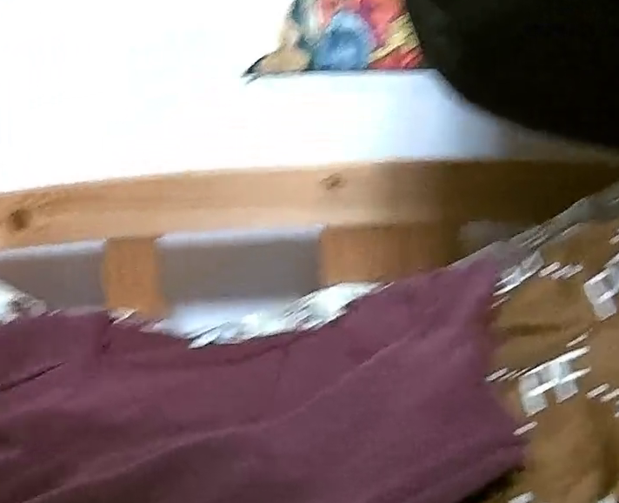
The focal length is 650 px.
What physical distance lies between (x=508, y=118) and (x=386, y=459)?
8.04 inches

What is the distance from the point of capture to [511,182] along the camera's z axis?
54.2cm

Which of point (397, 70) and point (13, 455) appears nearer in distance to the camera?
point (13, 455)

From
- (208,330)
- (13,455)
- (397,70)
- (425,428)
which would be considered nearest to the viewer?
(425,428)

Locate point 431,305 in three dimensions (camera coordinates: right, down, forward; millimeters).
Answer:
(72, 31, 377)

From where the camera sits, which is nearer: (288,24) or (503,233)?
(503,233)

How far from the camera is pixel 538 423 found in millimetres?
286

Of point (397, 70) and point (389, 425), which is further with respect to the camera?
point (397, 70)

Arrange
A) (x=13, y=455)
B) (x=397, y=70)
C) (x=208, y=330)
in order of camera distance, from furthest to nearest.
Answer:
(x=397, y=70), (x=208, y=330), (x=13, y=455)

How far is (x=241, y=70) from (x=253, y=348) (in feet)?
1.02

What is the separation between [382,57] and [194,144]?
0.20 meters

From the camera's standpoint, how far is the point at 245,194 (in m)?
0.55

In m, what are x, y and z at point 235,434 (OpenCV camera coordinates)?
(-0.038, 0.093, 0.321)

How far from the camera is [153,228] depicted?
1.834 feet

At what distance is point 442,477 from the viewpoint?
25.7 cm

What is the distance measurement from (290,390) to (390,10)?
0.40 metres

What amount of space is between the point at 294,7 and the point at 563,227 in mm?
335

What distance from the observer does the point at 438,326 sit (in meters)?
0.36

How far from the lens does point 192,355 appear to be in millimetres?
426

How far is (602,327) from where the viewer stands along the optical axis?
313 mm

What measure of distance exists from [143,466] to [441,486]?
0.15 meters

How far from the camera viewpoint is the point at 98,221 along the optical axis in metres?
0.56

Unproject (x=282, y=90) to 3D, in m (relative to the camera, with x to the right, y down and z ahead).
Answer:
(-0.025, -0.155, 0.610)
